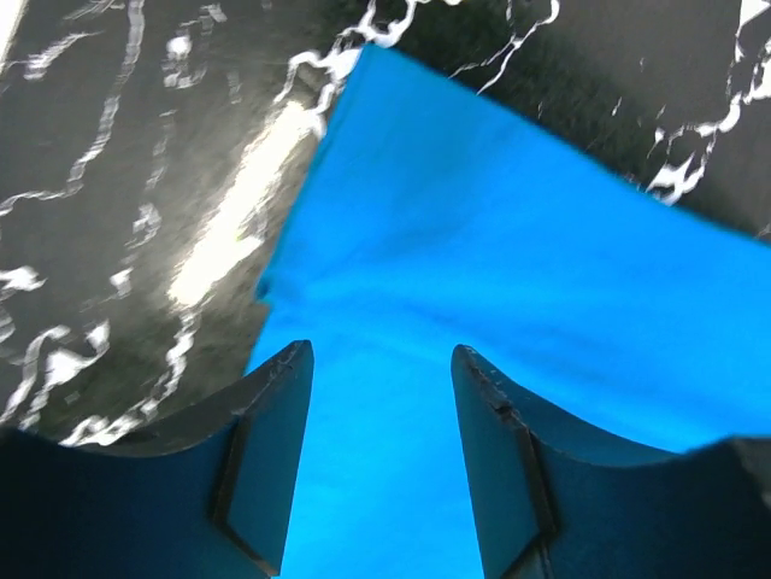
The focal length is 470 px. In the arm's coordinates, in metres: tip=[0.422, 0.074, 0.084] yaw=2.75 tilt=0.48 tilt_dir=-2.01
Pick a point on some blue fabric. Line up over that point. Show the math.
Blue fabric: pixel (448, 226)
Spot straight below the gripper: (379, 279)
Offset right in the picture: about 0.030 m
Offset up in the picture: about 0.024 m
Picture right, in the arm's axes = (cos(yaw), sin(yaw)) = (cos(2.75), sin(2.75)) = (-0.924, 0.382)
Picture up, in the arm's axes = (-sin(yaw), cos(yaw)) = (-0.382, -0.924)
Move = offset right * picture right + offset up * picture up = 0.030 * (-0.924, 0.382) + 0.024 * (-0.382, -0.924) = (-0.037, -0.011) m
Target = tip + move = (0.422, 0.074) + (-0.037, -0.011) = (0.385, 0.063) m
Distance to move = sqrt((-0.037)^2 + (-0.011)^2) = 0.039 m
Lined up before the move (within 0.02 m)? 0.039 >= 0.02, so no
